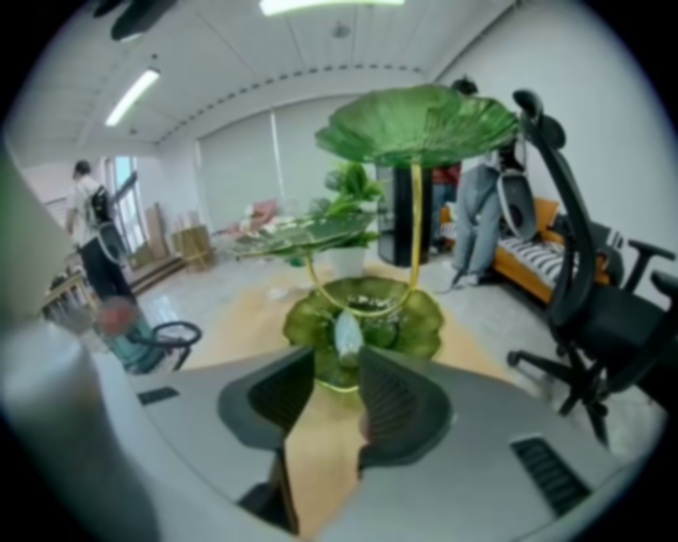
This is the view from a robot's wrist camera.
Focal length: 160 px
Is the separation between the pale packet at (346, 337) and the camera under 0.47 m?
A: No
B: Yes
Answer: B
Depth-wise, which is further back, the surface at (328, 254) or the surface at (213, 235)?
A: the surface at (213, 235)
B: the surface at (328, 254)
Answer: A
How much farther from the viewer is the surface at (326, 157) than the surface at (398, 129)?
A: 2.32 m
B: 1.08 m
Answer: A
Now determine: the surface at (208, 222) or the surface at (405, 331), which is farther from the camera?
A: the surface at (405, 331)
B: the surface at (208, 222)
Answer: B
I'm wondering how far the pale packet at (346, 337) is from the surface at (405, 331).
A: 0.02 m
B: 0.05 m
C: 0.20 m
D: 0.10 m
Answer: D
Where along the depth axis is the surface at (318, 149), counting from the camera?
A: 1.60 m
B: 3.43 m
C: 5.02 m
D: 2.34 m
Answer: D
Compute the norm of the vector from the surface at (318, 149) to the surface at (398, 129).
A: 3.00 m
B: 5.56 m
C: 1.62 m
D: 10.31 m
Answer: A
